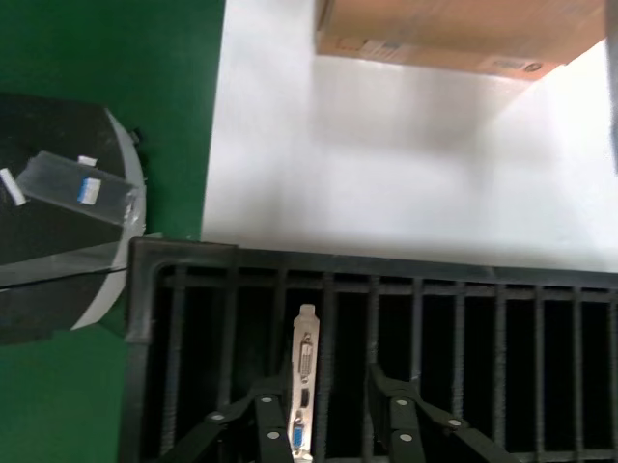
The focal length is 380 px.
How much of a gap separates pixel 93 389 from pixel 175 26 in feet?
3.155

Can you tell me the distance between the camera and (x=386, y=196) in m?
0.442

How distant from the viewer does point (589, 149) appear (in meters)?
0.499

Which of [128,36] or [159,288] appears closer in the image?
[159,288]

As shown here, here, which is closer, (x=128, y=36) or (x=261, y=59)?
(x=261, y=59)

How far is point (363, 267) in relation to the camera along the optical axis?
0.299m

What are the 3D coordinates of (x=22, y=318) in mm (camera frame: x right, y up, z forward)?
(-562, -166, 728)

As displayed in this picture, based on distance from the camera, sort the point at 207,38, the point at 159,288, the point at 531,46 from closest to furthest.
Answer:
the point at 159,288
the point at 531,46
the point at 207,38

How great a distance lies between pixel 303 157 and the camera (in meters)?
0.428

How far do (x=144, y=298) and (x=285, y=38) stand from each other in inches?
13.27

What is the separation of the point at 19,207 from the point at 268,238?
0.616m

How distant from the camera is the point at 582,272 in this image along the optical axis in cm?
33.7

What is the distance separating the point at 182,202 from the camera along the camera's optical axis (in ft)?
3.207

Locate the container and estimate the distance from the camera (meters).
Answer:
(140, 290), 0.254 meters

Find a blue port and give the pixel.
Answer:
(297, 437)

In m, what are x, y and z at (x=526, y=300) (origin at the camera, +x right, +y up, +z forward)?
(0.196, -0.061, 0.341)

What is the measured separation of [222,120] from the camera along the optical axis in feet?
1.360

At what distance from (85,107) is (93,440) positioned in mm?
762

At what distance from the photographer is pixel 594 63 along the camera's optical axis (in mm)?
512
